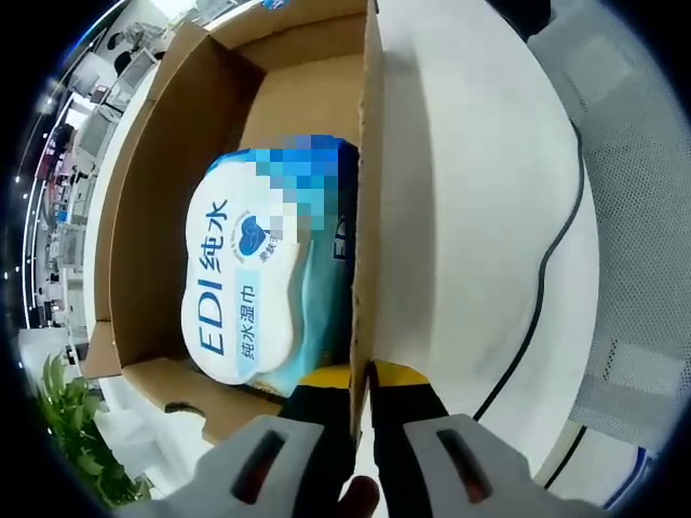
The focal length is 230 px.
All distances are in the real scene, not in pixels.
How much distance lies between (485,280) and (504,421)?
4.53 inches

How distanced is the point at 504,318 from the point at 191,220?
0.192 m

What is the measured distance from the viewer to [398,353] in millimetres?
134

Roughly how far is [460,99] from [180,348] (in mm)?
288

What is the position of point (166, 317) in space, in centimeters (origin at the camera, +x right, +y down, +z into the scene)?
(-13.7, 3.9, 11.5)

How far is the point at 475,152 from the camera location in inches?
5.14

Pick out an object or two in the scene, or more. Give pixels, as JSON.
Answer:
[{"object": "black cable", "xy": [541, 289]}]

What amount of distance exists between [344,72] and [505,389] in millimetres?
284

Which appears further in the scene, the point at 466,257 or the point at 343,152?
the point at 466,257

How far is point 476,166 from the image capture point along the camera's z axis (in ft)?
0.427

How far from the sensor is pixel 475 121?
0.131 meters

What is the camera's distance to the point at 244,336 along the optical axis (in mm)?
85

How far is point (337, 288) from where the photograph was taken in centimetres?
10.1

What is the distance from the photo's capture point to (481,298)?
12.6 cm

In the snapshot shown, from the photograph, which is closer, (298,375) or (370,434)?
(298,375)

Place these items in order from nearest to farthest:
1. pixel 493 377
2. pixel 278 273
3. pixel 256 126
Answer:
pixel 278 273
pixel 493 377
pixel 256 126

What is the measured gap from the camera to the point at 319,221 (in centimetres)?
9.0

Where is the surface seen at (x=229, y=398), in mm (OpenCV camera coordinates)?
(-65, 69, 86)
